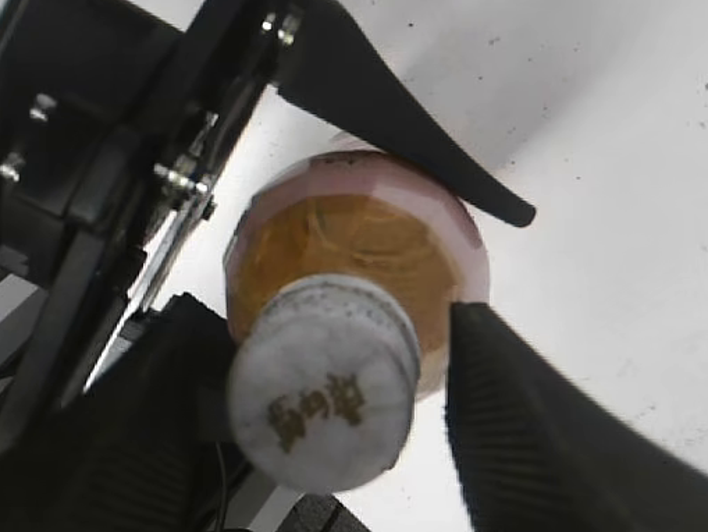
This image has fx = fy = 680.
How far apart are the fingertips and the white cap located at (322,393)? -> 23 mm
